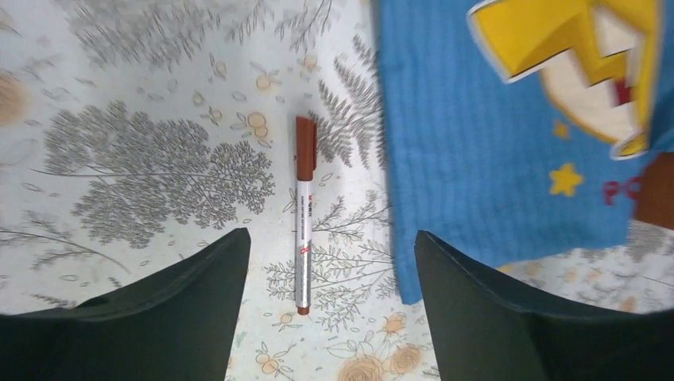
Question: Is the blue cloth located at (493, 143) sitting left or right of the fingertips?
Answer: right

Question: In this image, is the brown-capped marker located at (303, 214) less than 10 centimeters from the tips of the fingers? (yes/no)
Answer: yes

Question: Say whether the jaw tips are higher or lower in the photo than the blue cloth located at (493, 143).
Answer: lower

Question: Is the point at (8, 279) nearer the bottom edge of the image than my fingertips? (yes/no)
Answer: yes

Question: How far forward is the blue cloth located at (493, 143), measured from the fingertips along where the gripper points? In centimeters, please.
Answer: 11.1 centimeters

